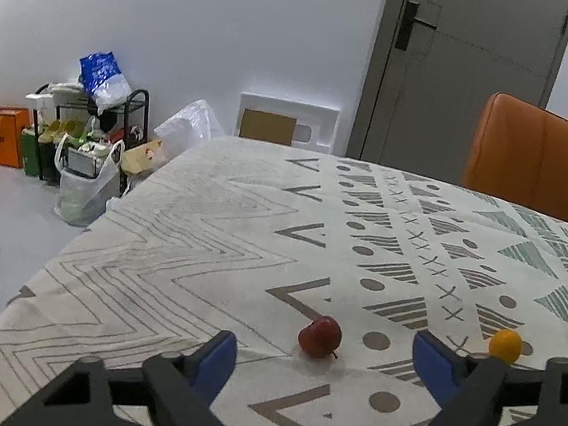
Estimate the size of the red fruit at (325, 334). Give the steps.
True span ≈ 2.4 cm
Edges: (304, 351), (338, 325)
Span in the image = √((338 - 304)² + (351 - 325)²) = 43 px
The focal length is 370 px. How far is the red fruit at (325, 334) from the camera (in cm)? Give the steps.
Distance = focal length × true span / span in the image = 370 × 2.4 / 43 = 20.7 cm
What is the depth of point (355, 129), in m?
1.634
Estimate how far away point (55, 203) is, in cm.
143.8
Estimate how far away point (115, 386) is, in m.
0.081
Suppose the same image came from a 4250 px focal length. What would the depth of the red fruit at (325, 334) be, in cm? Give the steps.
Distance = focal length × true span / span in the image = 4250 × 2.4 / 43 = 237.2 cm
